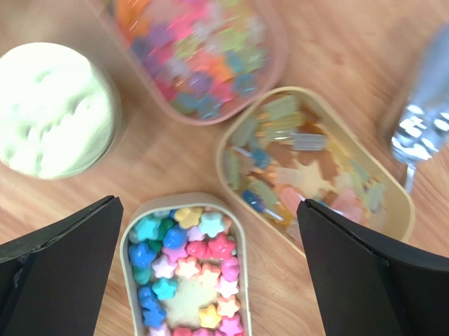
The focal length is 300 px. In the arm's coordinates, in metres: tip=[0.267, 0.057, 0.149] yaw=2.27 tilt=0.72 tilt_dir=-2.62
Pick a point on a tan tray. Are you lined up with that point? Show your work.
Tan tray: pixel (190, 200)
Where the gripper would land if it went straight down: (190, 162)
Gap right in the picture ≈ -0.003 m
Gap up in the picture ≈ -0.028 m
Picture right, in the arm's axes = (cos(yaw), sin(yaw)) = (cos(2.27), sin(2.27)) = (-0.644, 0.765)
Picture up, in the arm's axes = (-sin(yaw), cos(yaw)) = (-0.765, -0.644)
Move = gap right · picture right + gap up · picture up = -0.003 · (-0.644, 0.765) + (-0.028) · (-0.765, -0.644) = (0.023, 0.016) m
New position = tip + move = (0.267, 0.057) + (0.023, 0.016) = (0.290, 0.073) m
Distance to move = √(0.023² + 0.016²) = 0.028 m
Lined up (within 0.02 m)? 0.028 ≥ 0.02, so no
